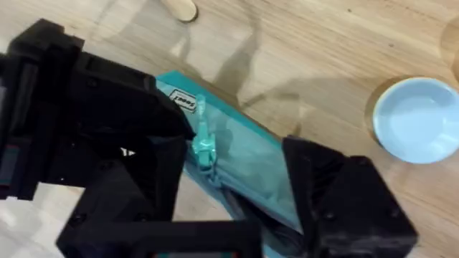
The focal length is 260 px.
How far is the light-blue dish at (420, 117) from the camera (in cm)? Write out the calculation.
True span ≈ 8.2 cm
Edges: (411, 75), (411, 163)
Apparent span = 163 − 75 = 88 px
Depth = focal length × true span / apparent span = 260 × 8.2 / 88 = 24.2 cm
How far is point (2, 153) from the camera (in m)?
0.14
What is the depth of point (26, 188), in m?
0.16
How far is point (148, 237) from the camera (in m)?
0.10
